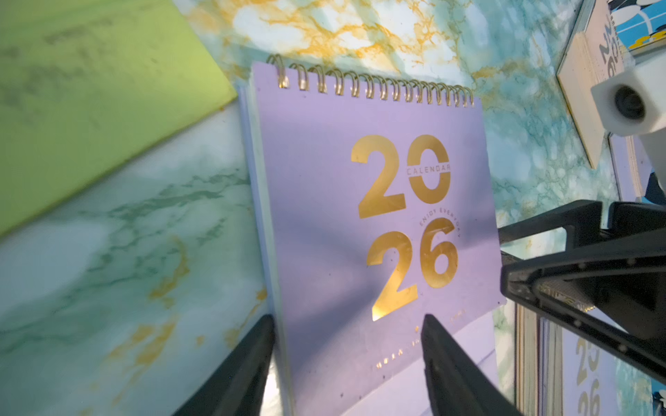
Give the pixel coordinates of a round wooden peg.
I can't answer that: there isn't a round wooden peg in the photo.
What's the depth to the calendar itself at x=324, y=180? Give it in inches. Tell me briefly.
Around 4.0 inches.
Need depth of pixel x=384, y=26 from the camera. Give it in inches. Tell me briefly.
I'd say 5.4 inches.
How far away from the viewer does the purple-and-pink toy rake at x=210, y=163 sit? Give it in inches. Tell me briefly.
No purple-and-pink toy rake in view, so I can't say.
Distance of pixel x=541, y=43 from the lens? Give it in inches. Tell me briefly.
Depth: 9.9 inches.
